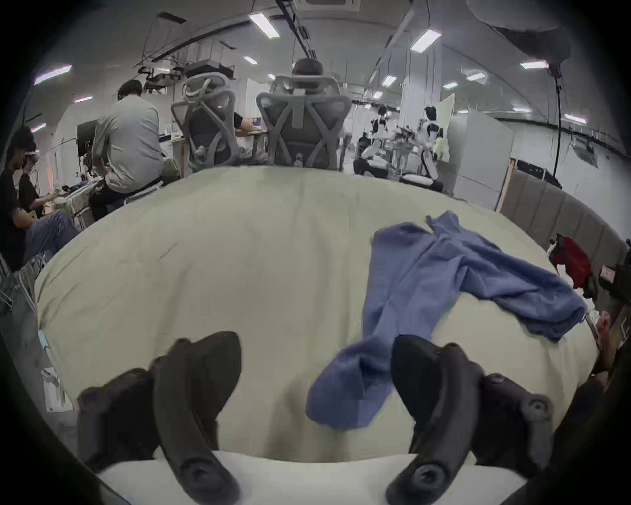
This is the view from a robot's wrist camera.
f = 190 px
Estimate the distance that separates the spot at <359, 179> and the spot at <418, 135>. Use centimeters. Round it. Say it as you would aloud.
two hundred thirty-one centimetres

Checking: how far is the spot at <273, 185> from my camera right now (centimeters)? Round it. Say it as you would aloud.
sixty-one centimetres

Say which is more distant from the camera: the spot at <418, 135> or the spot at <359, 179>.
the spot at <418, 135>

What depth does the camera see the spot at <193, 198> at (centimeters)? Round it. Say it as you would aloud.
forty-nine centimetres

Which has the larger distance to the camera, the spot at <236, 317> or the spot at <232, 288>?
the spot at <232, 288>

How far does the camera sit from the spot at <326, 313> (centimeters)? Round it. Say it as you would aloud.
nineteen centimetres

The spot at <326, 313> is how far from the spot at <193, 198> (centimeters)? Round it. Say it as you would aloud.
fifty-five centimetres

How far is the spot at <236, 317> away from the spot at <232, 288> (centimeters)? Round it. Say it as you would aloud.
five centimetres

